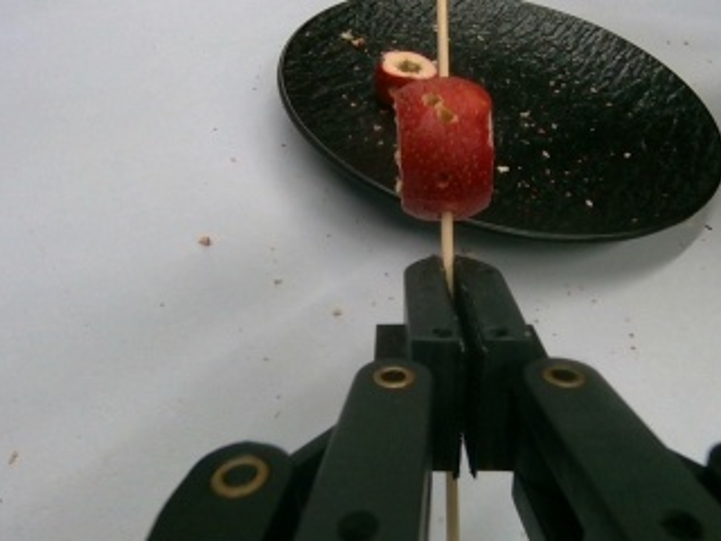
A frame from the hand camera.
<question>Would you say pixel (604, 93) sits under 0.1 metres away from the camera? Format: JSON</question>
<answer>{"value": false}</answer>
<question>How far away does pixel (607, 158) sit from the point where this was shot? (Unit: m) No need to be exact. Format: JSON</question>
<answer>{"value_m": 0.21}</answer>
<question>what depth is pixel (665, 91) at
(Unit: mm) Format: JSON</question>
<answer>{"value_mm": 243}</answer>
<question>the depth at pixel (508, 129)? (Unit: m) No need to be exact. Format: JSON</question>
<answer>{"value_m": 0.23}</answer>
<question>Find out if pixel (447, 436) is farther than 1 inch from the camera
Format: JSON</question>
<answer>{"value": true}</answer>
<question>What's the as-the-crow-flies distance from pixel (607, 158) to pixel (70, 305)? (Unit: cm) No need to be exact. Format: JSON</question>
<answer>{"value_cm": 22}</answer>
